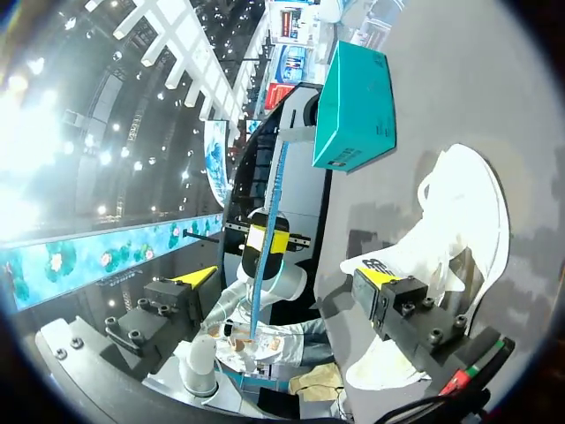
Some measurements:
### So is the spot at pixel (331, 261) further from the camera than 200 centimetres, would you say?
No.

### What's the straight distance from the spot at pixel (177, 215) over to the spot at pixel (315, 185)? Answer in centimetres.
586.1 centimetres.

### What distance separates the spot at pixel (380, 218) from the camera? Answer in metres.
0.398 metres.

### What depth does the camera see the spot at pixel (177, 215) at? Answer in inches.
245.2 inches.

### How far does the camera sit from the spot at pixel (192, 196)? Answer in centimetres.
687.6 centimetres.

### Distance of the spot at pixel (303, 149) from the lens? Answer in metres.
2.614 metres.

